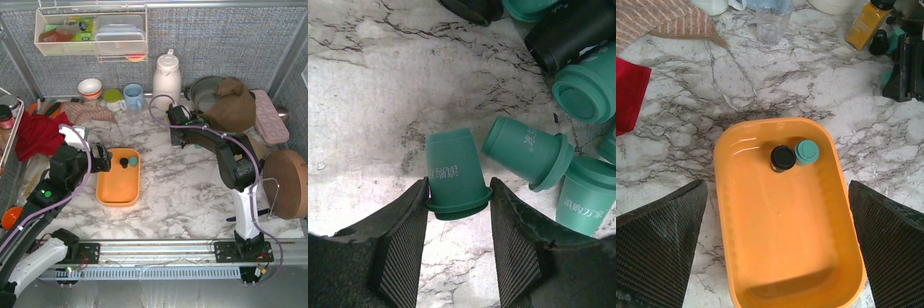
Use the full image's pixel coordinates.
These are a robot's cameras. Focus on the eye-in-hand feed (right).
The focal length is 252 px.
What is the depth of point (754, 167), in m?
0.38
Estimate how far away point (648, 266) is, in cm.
8.7
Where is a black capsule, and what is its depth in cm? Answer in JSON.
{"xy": [782, 157], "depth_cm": 34.8}
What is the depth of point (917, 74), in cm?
36.0
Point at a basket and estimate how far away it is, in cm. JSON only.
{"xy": [779, 250], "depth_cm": 34.7}
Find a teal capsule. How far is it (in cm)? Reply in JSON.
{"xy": [808, 153], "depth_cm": 35.8}
